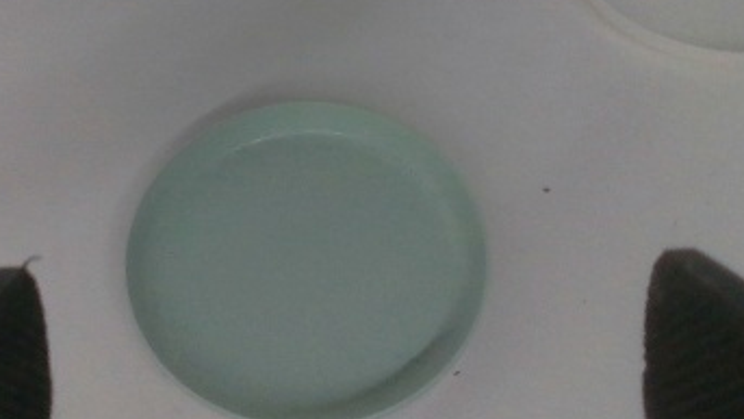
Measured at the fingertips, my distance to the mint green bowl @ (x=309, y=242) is 42 centimeters.
